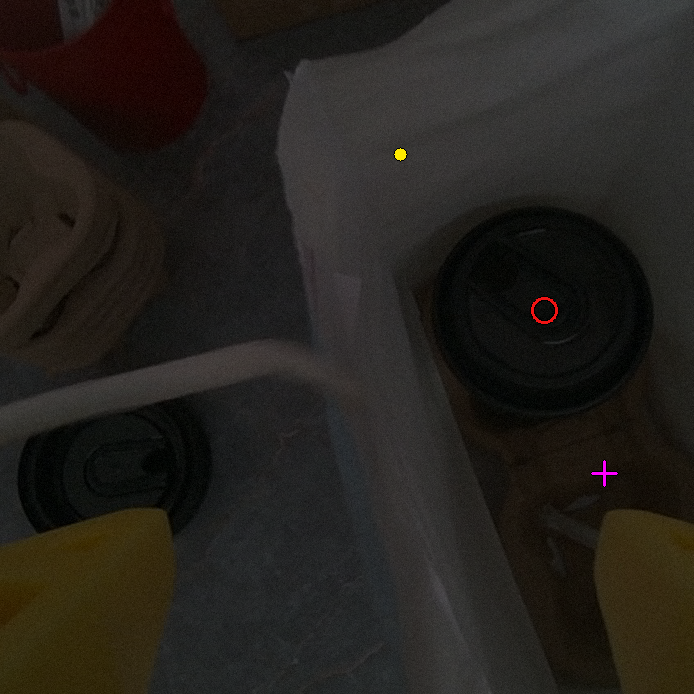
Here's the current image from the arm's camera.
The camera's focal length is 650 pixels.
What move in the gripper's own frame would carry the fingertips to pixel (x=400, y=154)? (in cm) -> Right by 0.4 cm; up by 2.9 cm; forward by 11.8 cm
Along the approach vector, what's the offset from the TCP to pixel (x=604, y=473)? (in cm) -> About 18.6 cm
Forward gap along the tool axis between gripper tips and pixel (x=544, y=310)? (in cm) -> About 16.2 cm
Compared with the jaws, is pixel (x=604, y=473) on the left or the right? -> Right
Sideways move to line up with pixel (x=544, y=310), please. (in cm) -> Right by 6.4 cm
